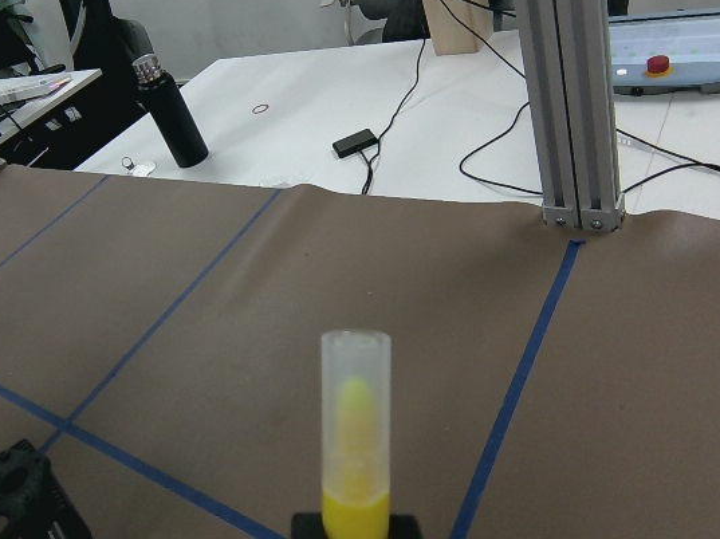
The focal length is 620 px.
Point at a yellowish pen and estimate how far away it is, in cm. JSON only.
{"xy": [355, 445], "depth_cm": 14.2}
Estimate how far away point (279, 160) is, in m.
1.16
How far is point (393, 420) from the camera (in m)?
0.50
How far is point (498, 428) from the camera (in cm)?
46.0
